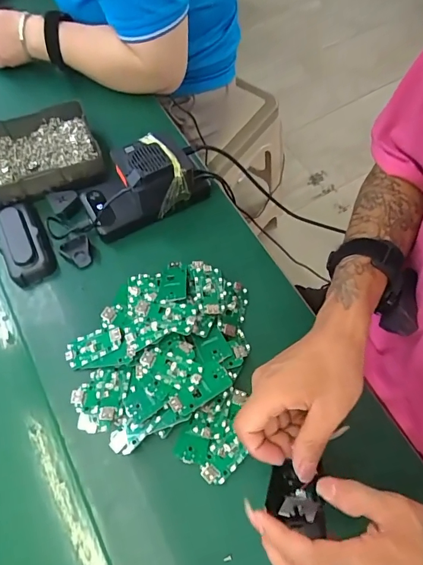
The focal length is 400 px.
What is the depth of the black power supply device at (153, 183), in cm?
48.6
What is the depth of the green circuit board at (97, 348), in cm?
42.6
